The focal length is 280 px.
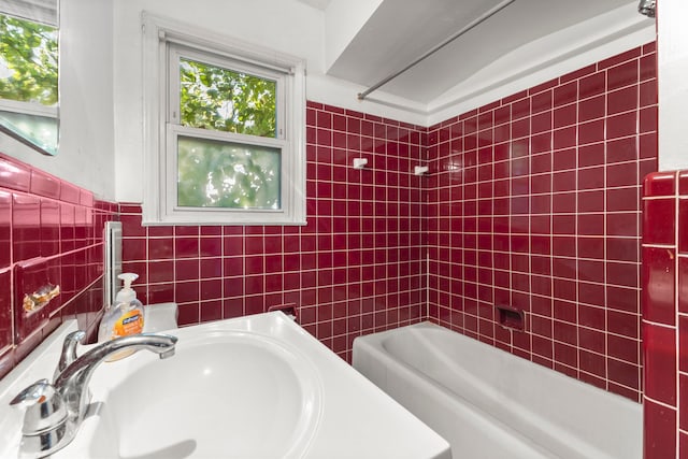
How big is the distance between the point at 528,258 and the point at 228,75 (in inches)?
74.4

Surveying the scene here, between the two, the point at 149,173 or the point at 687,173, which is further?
the point at 149,173

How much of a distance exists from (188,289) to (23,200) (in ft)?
3.39

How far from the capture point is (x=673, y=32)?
1.61 feet

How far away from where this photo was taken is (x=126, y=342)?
1.41 ft

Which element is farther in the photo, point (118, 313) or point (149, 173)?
point (149, 173)

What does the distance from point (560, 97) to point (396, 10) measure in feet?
2.99

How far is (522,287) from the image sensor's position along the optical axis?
155 centimetres

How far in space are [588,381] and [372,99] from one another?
1.91m

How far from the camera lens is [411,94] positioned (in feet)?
6.28

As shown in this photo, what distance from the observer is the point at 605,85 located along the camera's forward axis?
125cm

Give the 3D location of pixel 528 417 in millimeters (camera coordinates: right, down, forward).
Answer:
(923, 941, 1406)

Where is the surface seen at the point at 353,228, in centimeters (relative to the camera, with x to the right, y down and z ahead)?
(6, -1, 176)

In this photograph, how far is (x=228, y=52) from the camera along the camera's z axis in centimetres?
143

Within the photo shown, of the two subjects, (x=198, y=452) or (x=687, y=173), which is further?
(x=198, y=452)

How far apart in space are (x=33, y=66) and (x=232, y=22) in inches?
47.6

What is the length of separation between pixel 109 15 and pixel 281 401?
5.07ft

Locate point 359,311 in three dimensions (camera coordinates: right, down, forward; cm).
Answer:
(10, 52, 179)

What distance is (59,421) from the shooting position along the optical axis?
35 cm

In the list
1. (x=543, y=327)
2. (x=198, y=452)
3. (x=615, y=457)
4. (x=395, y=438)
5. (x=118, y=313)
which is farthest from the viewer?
(x=543, y=327)

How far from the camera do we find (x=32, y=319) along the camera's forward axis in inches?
17.0

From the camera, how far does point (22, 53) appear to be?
0.44 metres

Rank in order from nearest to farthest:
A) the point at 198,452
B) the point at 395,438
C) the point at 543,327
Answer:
the point at 395,438 < the point at 198,452 < the point at 543,327
